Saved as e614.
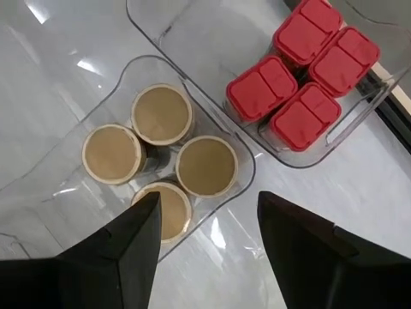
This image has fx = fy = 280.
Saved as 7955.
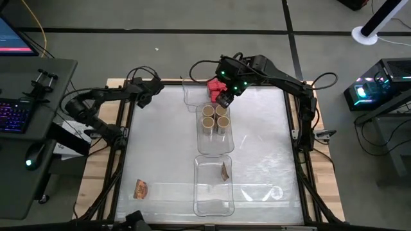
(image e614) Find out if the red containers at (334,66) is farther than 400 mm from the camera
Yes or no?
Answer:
no
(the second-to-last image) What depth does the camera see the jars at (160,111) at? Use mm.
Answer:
261 mm
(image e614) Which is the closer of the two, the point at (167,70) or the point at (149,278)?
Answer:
the point at (149,278)
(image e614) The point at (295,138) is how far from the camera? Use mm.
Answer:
289 mm
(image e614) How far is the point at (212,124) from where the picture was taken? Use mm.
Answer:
375 mm
